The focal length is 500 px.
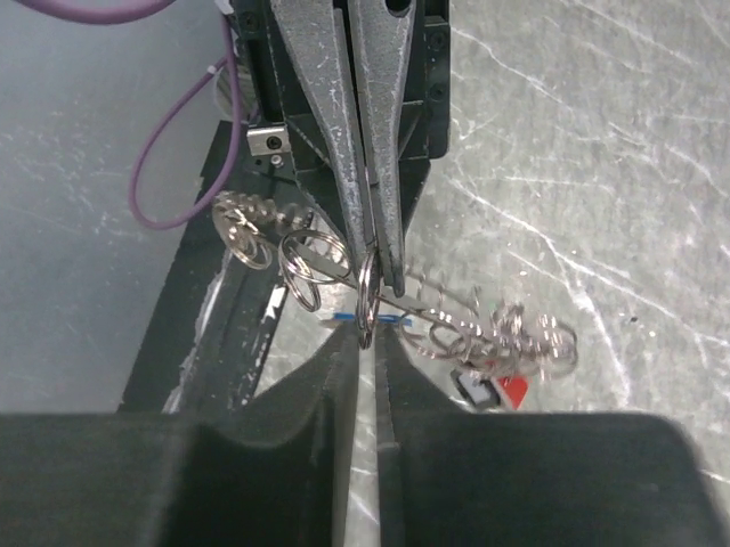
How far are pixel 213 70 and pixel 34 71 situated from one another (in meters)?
0.222

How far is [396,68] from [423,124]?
0.162 feet

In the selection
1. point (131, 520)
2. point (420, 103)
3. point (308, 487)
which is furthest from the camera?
point (420, 103)

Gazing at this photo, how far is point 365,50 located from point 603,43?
0.455 meters

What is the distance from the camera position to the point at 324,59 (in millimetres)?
135

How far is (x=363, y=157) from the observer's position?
0.133 metres

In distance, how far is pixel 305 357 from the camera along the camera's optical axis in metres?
0.455

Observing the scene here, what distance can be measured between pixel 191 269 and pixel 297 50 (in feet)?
1.260

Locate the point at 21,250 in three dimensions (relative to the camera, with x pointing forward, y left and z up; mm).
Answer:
(521, 355, 24)

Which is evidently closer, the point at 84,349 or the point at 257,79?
the point at 257,79

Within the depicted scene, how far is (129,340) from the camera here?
0.479 metres

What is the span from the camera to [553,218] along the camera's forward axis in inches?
17.70

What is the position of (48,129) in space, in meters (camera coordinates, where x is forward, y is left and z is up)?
(0.553, 0.348, 0.159)

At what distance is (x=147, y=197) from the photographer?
1.681 feet

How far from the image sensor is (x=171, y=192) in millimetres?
510

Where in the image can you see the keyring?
[496,333]

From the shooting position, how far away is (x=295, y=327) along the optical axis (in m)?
0.463

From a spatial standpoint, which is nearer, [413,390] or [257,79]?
[413,390]
